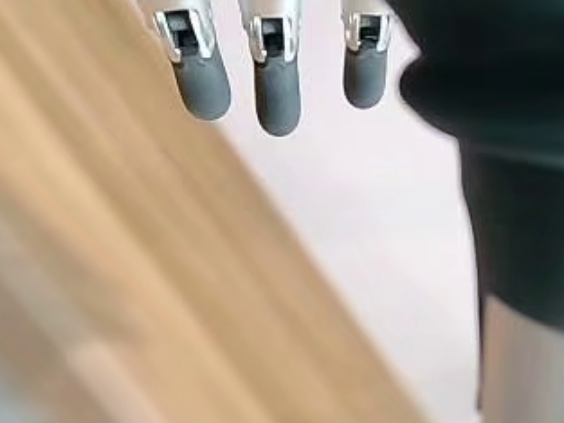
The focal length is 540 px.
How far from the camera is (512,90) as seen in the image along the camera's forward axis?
0.050 meters

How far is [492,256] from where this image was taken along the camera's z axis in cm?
6.1

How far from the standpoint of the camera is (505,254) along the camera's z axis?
0.059m

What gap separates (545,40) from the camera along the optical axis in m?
0.048
